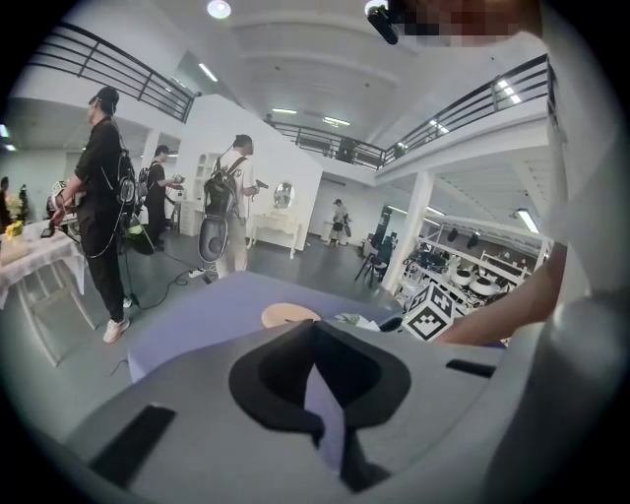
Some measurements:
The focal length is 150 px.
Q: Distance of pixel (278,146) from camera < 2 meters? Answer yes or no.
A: No.
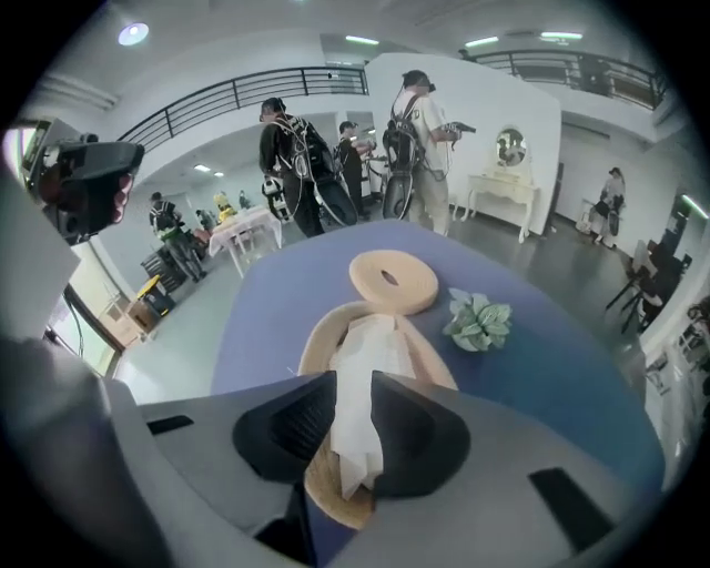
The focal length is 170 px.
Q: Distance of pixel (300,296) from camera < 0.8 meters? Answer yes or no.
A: Yes.
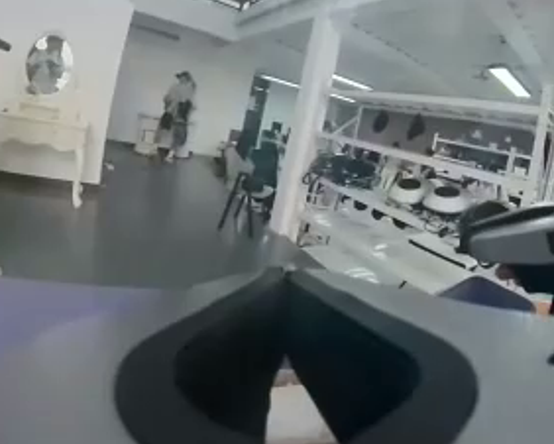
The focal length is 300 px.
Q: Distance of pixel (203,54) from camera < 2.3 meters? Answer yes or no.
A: No.
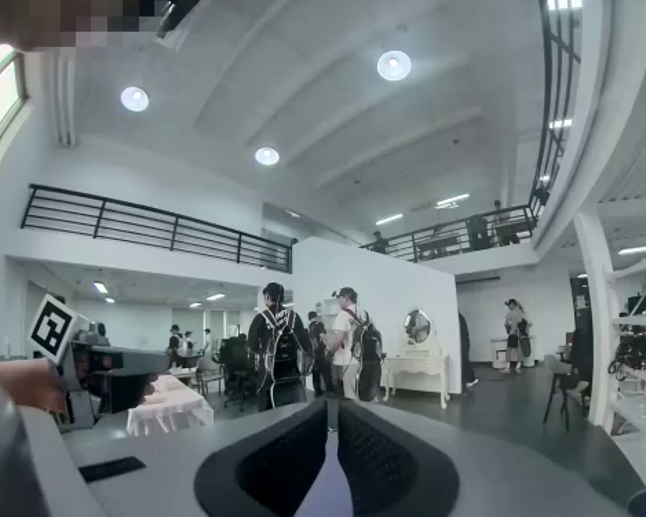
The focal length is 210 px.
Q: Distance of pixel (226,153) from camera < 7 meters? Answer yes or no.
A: Yes.
